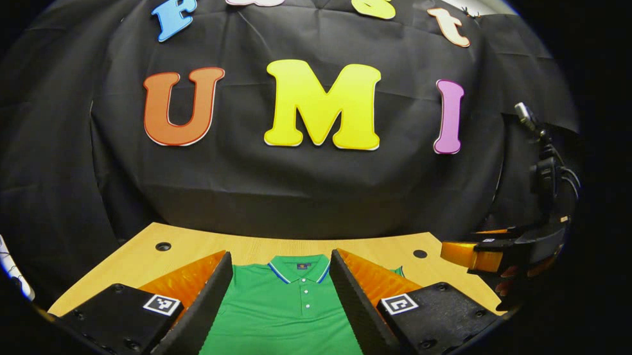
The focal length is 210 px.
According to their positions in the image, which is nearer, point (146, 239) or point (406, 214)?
point (146, 239)

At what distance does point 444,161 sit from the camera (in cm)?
64.2

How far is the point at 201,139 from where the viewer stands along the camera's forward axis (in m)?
0.525

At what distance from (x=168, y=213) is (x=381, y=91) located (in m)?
0.839

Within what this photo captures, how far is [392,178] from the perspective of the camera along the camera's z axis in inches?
24.45

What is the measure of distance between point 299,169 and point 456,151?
1.922 ft

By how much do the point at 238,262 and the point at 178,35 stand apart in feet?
2.832

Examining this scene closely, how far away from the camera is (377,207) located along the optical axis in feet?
2.135

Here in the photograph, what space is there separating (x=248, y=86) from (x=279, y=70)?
103mm

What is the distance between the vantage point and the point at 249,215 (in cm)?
60.3

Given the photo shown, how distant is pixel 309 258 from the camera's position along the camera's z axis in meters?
0.534

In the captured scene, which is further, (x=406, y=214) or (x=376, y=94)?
(x=406, y=214)

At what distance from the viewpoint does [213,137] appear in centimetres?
52.9

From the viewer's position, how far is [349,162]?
593mm

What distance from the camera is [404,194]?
649mm

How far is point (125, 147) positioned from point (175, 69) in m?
0.351

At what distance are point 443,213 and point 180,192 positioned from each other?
0.969m

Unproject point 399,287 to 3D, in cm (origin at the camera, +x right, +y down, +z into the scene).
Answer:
(4.7, 6.6, 8.8)

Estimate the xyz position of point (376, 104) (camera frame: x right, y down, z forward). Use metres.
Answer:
(0.189, -0.247, 0.569)

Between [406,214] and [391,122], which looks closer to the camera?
[391,122]

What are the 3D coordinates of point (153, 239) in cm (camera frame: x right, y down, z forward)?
(-49.9, 23.2, 46.7)
